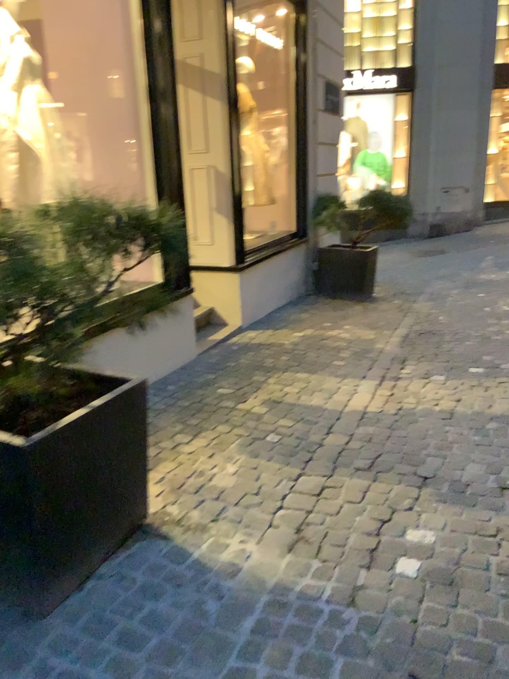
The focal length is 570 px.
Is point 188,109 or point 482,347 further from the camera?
point 188,109

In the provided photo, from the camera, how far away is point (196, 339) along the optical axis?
4.65 m

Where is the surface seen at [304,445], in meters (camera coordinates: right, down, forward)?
(0.27, 0.59, 2.95)

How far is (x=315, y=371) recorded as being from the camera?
407 centimetres

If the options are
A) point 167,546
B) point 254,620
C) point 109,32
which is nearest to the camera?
point 254,620

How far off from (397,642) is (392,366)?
268 centimetres

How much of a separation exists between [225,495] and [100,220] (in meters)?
1.28

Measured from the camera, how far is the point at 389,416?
10.7ft

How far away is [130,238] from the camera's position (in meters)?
2.02

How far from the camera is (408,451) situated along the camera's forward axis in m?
2.82

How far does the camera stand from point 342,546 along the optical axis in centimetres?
209

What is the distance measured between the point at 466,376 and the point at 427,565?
2162 millimetres

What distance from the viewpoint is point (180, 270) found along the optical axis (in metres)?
2.09

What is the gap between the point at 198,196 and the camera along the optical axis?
16.3ft

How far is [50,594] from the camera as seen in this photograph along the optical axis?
1765 mm

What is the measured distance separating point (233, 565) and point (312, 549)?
30cm

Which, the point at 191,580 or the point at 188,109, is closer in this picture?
the point at 191,580

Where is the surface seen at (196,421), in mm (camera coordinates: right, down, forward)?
(-325, 509, 3211)

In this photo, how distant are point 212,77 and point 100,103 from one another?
1252 mm

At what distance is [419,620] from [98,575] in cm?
106

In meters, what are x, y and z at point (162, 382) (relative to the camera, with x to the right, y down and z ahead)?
(-0.61, 0.33, 3.74)

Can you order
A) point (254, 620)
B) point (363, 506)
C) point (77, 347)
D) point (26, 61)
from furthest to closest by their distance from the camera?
point (26, 61), point (363, 506), point (254, 620), point (77, 347)

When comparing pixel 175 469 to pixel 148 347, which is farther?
pixel 148 347
